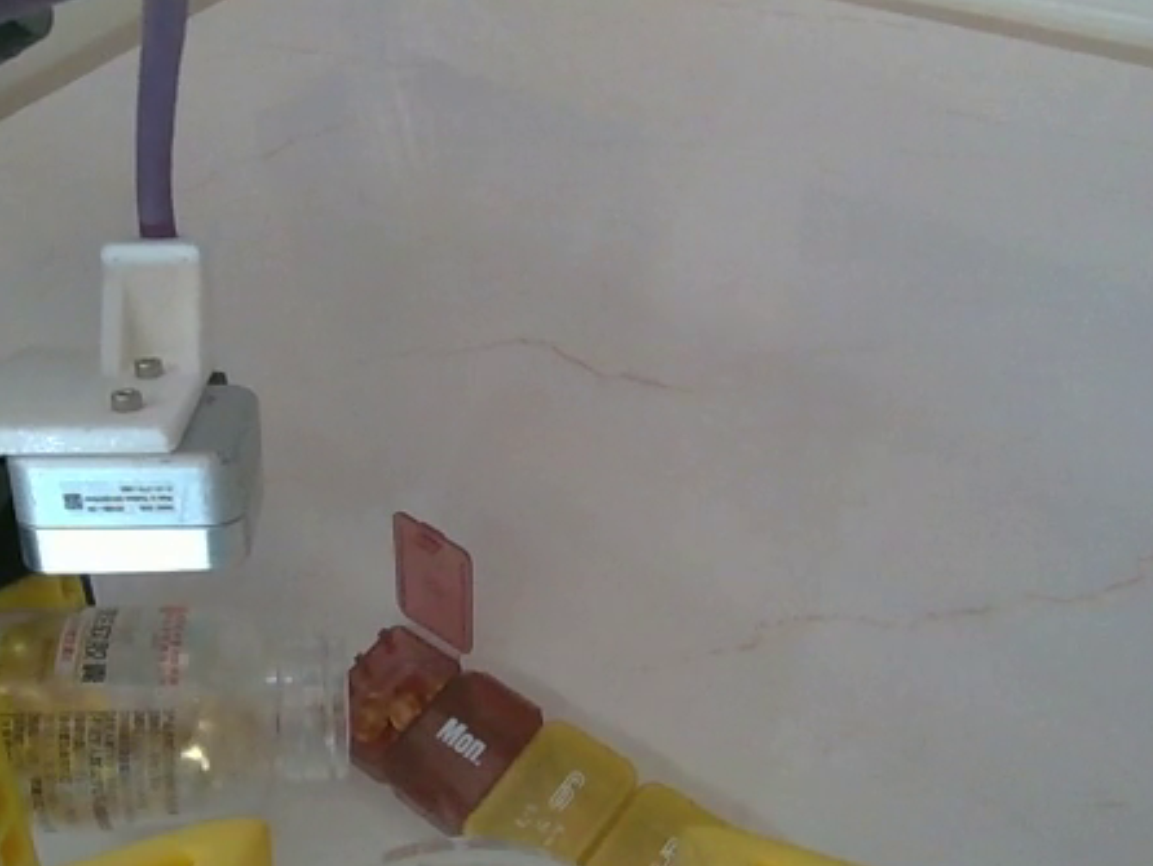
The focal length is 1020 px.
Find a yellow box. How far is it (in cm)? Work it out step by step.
Position in the image: (567, 781)
Edges: (509, 768), (598, 835)
Size in the image = √((598 - 509)² + (835 - 768)²) = 111 px
Actual size ≈ 2.7 cm
Distance from the camera = focal length × actual size / size in the image = 1020 × 2.7 / 111 = 24.8 cm
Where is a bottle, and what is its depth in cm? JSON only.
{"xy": [138, 714], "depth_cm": 21.8}
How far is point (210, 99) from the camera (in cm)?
57.8
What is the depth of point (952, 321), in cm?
36.5
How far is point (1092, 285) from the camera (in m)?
0.36
